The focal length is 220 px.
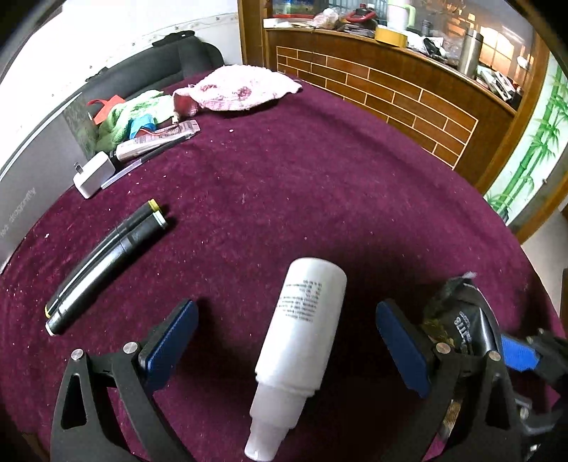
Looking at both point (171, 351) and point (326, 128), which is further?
point (326, 128)

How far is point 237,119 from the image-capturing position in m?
0.219

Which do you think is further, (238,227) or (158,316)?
(238,227)

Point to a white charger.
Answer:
[93,174]

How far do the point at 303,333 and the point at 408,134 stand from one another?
30.78 inches

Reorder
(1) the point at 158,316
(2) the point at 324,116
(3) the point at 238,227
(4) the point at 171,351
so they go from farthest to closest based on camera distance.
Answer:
(2) the point at 324,116 > (3) the point at 238,227 > (1) the point at 158,316 > (4) the point at 171,351

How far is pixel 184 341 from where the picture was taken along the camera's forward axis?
0.089 metres

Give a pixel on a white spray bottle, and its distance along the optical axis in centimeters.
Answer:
[302,341], 7.4 centimeters

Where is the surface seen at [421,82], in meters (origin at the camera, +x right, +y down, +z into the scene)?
(0.417, -0.486, 0.434)

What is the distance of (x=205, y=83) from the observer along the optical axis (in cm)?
20.3

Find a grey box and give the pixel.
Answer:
[32, 185]

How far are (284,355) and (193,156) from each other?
0.186 metres

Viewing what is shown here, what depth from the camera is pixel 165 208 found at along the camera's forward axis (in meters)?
0.150

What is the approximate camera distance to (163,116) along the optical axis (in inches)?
8.89

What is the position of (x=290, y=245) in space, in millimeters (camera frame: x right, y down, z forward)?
(4, 3, 133)

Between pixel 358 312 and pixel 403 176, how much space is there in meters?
0.128

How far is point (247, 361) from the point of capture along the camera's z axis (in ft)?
0.319

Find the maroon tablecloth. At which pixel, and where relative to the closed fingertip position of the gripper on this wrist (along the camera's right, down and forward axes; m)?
[320,185], offset (0.027, -0.077, 0.029)

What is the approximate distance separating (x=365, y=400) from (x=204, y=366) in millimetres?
86

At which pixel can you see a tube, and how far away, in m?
[156, 140], 0.190 m

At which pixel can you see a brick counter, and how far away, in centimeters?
(391, 96), 54.6 centimeters

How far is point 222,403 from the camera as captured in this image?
0.084 m

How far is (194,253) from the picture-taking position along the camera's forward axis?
130 mm
